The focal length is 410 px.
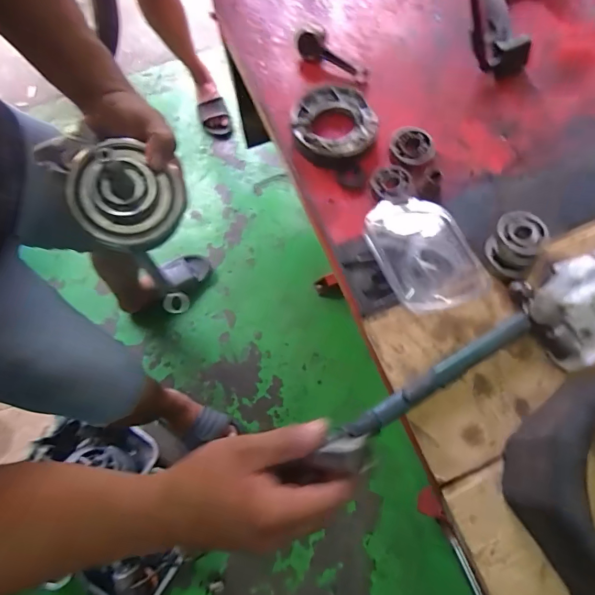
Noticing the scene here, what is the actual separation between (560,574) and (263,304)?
3.101 ft

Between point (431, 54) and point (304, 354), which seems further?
point (304, 354)

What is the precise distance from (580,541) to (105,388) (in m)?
0.60

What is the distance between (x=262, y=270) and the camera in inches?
50.07

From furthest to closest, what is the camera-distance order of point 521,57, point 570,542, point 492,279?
point 521,57 > point 492,279 > point 570,542

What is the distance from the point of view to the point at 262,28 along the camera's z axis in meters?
0.68

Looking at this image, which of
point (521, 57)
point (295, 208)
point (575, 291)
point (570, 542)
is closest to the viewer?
point (570, 542)

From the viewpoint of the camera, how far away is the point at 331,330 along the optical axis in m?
1.18

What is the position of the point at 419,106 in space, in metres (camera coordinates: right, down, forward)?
(0.183, -0.286, 0.613)

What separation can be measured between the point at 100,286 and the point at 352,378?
2.690 ft

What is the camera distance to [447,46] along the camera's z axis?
2.096 ft

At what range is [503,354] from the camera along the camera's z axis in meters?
0.48

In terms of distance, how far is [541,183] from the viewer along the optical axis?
56.3 centimetres

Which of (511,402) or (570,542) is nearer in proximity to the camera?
(570,542)

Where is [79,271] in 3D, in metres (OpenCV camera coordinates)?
(-0.677, -0.082, 1.278)

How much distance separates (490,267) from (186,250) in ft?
3.23

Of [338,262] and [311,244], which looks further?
[311,244]

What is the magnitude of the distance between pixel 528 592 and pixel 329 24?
2.616 feet

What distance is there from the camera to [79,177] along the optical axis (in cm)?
36.0

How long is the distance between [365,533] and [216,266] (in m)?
0.84

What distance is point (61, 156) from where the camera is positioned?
41.8cm

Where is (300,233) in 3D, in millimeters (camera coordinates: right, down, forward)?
(9, -203, 1299)

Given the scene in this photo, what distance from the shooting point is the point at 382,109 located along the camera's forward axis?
2.036ft
